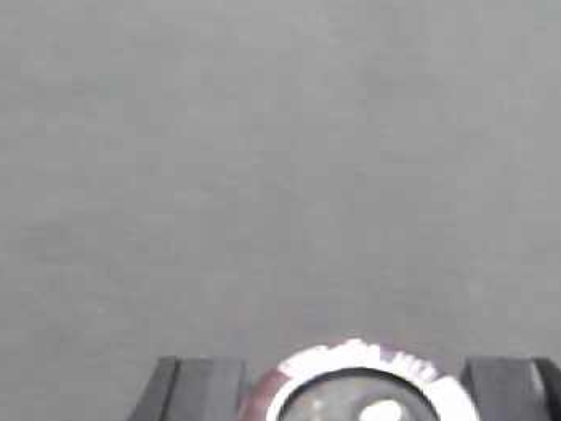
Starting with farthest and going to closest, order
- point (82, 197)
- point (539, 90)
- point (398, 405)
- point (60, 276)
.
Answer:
point (539, 90)
point (82, 197)
point (60, 276)
point (398, 405)

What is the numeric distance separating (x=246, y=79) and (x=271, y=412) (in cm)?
46.0

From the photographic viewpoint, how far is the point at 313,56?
1.826 feet

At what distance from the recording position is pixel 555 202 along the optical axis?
0.45m

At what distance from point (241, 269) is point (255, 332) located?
4.1 cm

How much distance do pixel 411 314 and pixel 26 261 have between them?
0.662ft

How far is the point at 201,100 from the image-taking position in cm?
52.4

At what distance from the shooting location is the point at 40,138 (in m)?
0.50

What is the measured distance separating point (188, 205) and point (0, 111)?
0.487 feet

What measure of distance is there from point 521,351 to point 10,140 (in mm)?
323

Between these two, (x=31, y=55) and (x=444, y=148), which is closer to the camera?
(x=444, y=148)

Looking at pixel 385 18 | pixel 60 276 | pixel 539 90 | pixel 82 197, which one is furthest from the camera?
pixel 385 18

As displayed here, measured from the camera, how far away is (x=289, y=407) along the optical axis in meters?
0.09

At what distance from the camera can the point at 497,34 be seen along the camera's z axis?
1.878 feet

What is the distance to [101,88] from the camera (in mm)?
533

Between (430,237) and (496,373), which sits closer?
(496,373)

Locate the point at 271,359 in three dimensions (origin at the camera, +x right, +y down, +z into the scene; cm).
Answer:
(-0.4, 7.2, 38.4)

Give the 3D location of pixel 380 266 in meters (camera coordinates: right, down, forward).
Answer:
(0.053, 0.030, 0.421)

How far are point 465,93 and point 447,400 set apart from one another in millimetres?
454

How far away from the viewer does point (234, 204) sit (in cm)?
45.7

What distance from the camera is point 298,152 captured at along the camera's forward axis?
0.49m

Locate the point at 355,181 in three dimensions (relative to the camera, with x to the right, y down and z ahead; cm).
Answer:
(4.4, -1.7, 46.8)

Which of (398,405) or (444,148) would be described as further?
(444,148)
